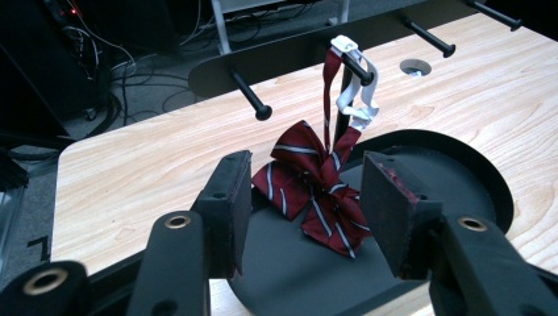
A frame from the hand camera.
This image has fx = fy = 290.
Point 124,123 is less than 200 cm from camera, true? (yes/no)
yes
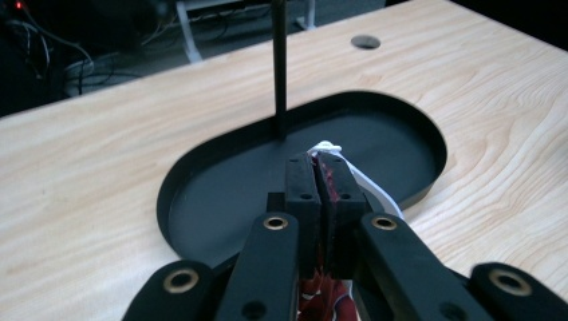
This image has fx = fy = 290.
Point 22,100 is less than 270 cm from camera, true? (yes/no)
yes
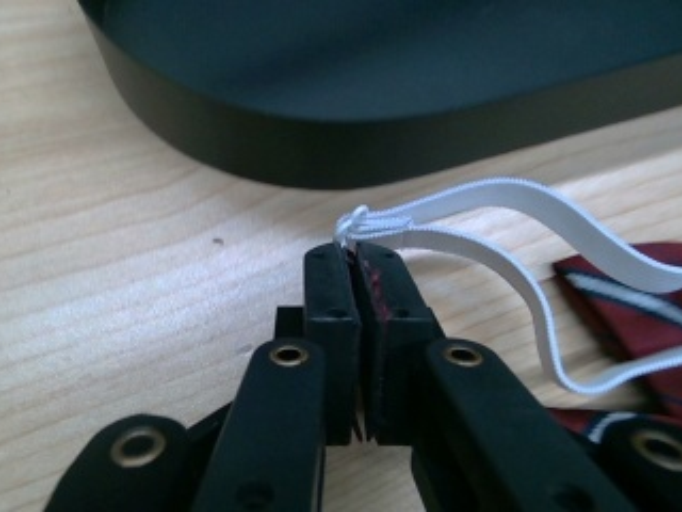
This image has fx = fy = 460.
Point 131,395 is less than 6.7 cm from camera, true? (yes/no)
no
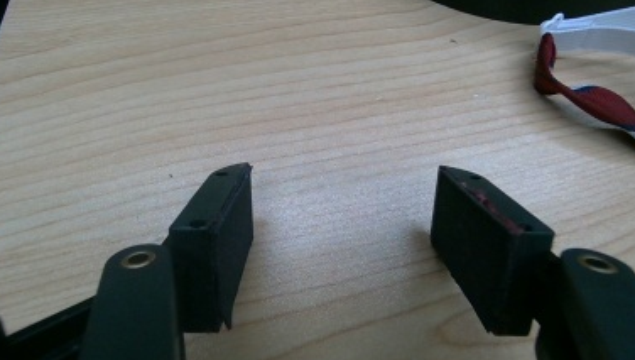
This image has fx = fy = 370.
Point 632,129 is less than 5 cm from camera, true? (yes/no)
no
